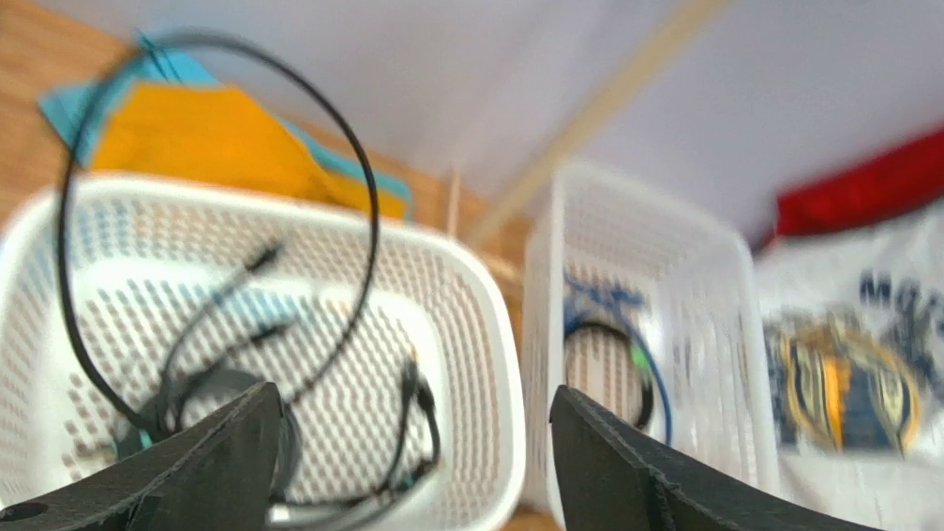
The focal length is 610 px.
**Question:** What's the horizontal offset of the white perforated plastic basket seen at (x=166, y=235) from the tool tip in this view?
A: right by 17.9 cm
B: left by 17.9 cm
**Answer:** B

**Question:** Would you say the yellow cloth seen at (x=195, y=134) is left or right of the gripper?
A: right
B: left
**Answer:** B

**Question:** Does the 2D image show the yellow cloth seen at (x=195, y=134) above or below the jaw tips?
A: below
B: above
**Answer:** B

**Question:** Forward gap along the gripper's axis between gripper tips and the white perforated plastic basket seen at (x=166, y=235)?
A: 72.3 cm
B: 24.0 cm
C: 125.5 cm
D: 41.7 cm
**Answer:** B

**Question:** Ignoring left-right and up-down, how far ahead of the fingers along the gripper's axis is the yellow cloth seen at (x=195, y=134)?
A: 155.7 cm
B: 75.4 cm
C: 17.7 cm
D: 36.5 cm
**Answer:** D

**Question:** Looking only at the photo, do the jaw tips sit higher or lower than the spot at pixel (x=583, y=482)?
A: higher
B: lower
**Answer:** A

